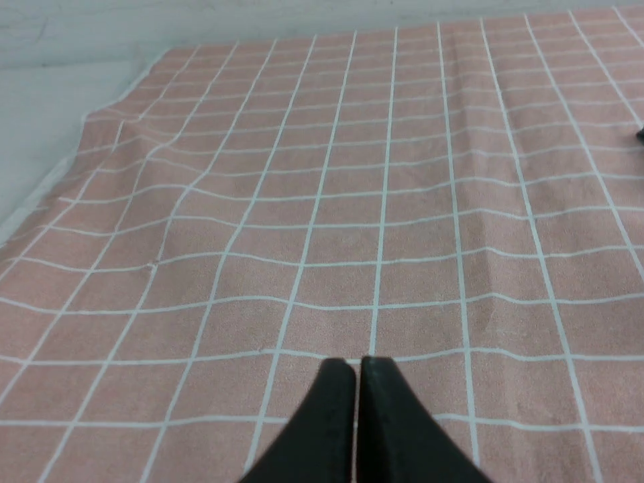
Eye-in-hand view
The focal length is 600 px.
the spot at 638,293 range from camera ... 310 mm.
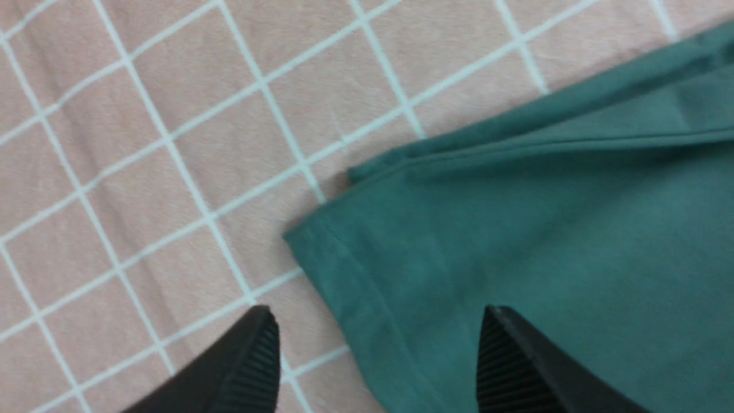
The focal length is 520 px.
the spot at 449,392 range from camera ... 203 mm.
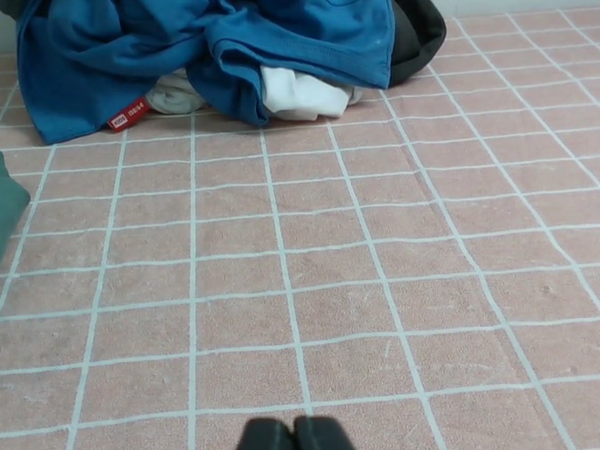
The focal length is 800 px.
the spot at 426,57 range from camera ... 654 mm.
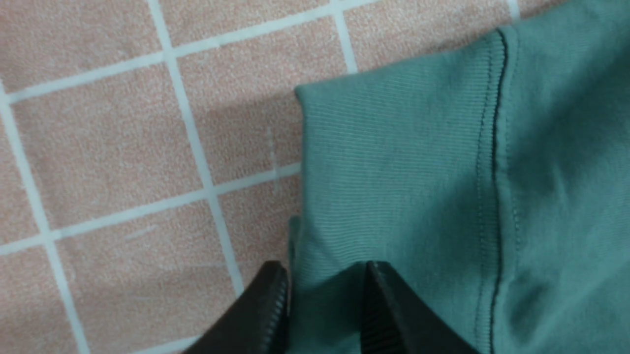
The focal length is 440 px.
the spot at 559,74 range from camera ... 115 mm.
